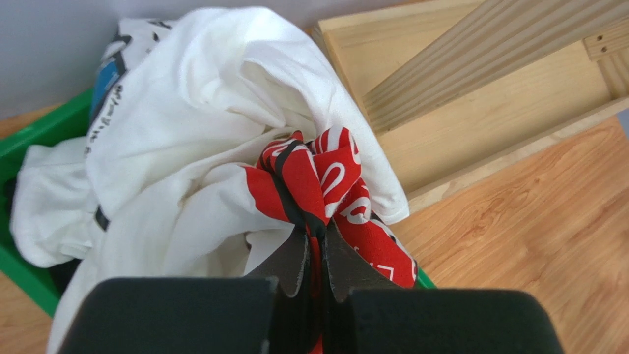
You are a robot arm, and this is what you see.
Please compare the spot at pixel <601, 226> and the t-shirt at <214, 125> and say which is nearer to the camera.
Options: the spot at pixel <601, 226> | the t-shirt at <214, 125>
the t-shirt at <214, 125>
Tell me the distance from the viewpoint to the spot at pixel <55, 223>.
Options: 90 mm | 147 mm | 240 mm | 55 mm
240 mm
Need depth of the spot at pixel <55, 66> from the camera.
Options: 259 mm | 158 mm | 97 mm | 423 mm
259 mm
